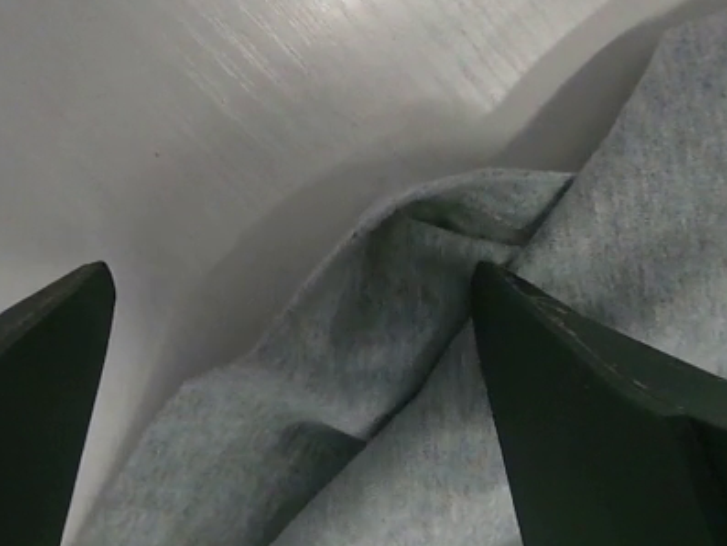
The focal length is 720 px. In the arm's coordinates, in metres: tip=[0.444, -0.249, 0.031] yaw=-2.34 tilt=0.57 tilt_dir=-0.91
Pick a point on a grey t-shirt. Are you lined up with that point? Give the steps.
Grey t-shirt: at (440, 389)
Spot straight below the gripper: (285, 261)
Error right in the picture ≈ 0.031 m
Error up in the picture ≈ -0.022 m
Picture right, in the arm's axes = (cos(yaw), sin(yaw)) = (cos(-2.34), sin(-2.34)) = (-0.696, -0.718)
Picture up, in the arm's axes = (-sin(yaw), cos(yaw)) = (0.718, -0.696)
Move = error right × picture right + error up × picture up = 0.031 × (-0.696, -0.718) + (-0.022) × (0.718, -0.696) = (-0.037, -0.007) m
Goal = tip + move = (0.444, -0.249) + (-0.037, -0.007) = (0.407, -0.256) m
Distance to move = √((-0.037)² + (-0.007)²) = 0.038 m
Lined up (within 0.02 m)? 0.038 ≥ 0.02, so no
